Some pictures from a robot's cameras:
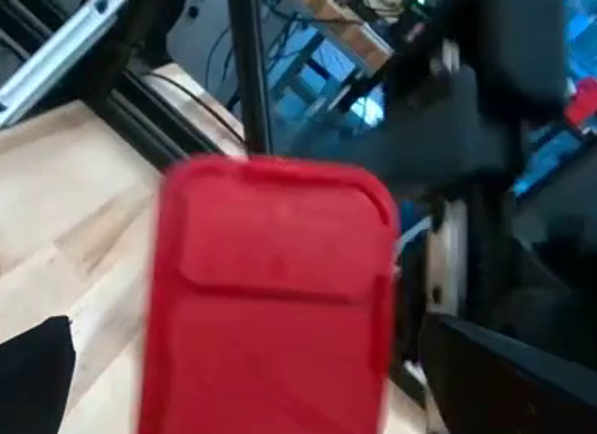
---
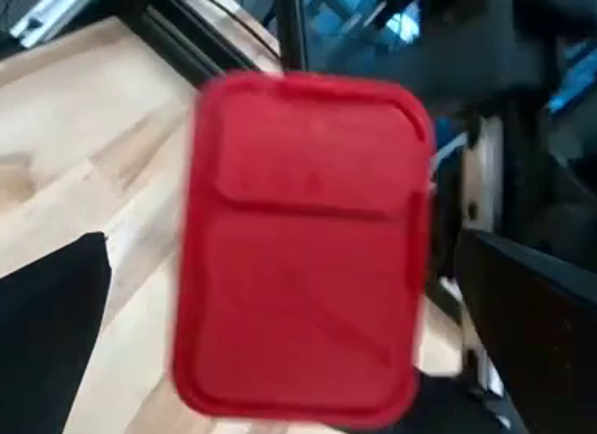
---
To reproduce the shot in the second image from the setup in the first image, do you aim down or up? down
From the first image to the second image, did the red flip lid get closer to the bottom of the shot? no
